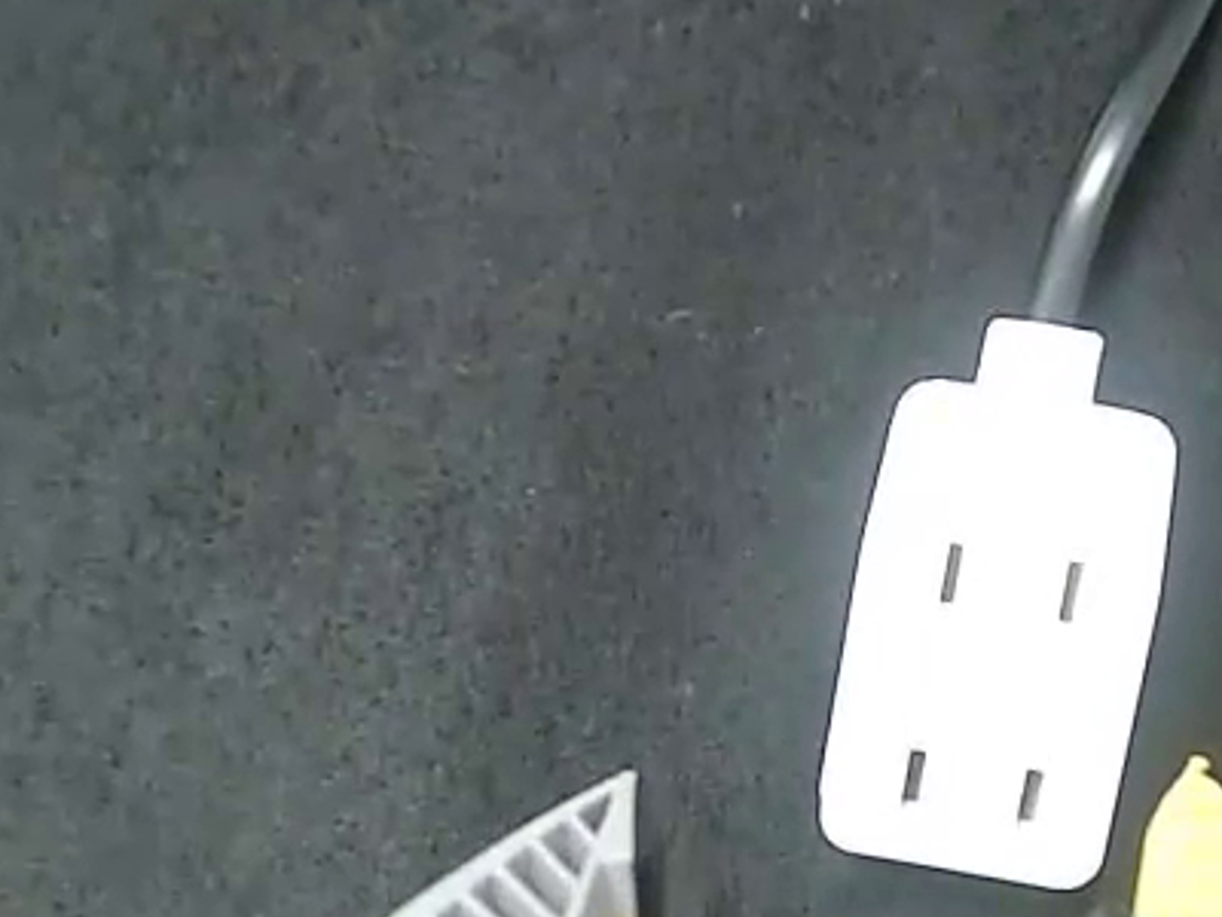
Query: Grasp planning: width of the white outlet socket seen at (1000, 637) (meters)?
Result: roughly 0.029m
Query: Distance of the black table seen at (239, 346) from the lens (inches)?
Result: That's 6.1in.
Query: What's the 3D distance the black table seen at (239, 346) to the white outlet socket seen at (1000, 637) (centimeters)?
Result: ~8.8cm
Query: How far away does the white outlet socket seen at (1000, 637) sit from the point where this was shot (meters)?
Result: The camera is 0.136m from the white outlet socket seen at (1000, 637).
